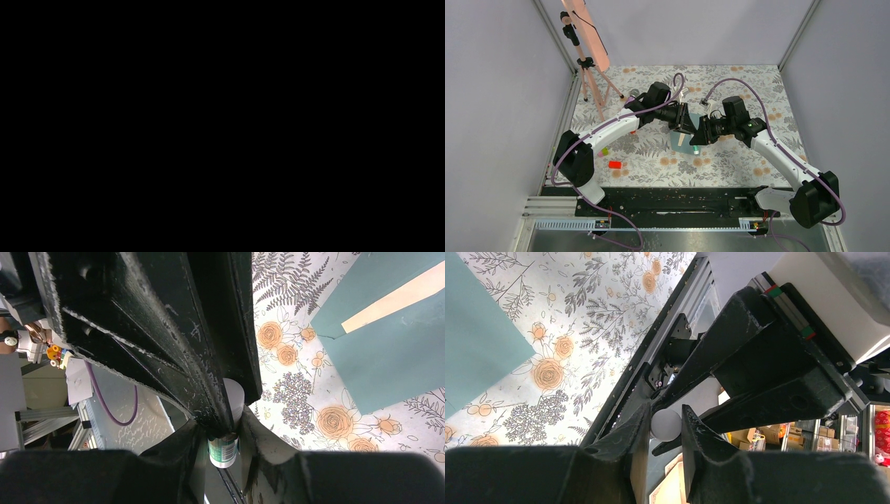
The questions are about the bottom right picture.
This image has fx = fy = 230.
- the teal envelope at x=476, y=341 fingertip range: 21.2 centimetres
